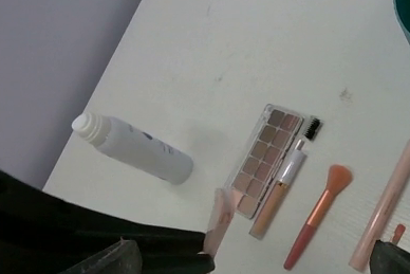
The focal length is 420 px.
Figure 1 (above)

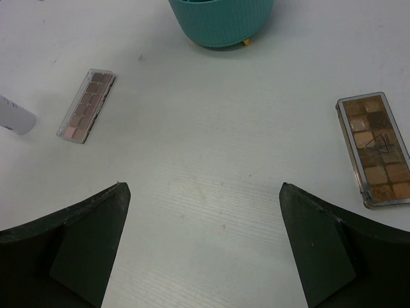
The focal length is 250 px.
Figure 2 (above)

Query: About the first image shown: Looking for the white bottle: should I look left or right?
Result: Left.
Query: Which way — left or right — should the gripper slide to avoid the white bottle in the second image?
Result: Right.
